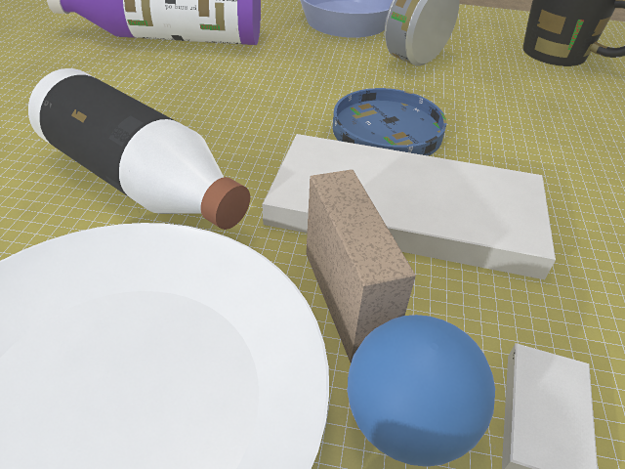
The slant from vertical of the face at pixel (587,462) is 90 deg.
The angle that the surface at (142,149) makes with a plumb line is 55 deg.
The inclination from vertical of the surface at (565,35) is 6 deg.
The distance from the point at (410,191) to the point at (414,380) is 6.9 inches.
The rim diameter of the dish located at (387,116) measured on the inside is 3.6 inches.
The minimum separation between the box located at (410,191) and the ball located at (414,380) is 3.3 inches.
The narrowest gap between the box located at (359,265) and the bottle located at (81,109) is 1.7 inches.
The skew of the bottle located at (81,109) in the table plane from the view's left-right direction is 38 deg.
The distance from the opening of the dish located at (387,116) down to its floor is 0.4 inches.
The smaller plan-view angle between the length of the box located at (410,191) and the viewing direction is 79 deg.
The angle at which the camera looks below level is 44 deg.
